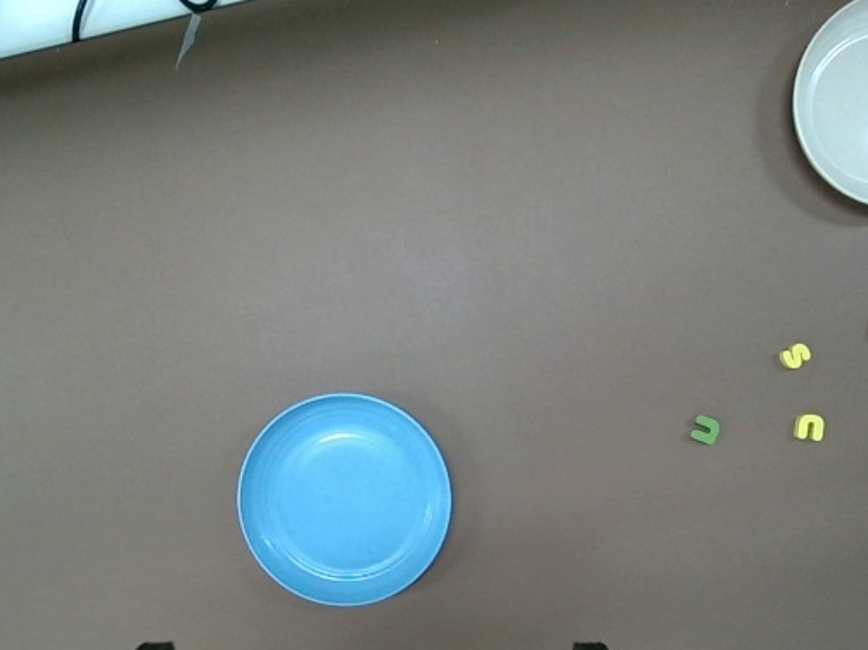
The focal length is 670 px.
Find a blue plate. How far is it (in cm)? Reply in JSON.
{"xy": [346, 490], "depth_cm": 63.4}
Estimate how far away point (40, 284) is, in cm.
63.8
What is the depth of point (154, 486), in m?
0.644
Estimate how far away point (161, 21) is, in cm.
62.8
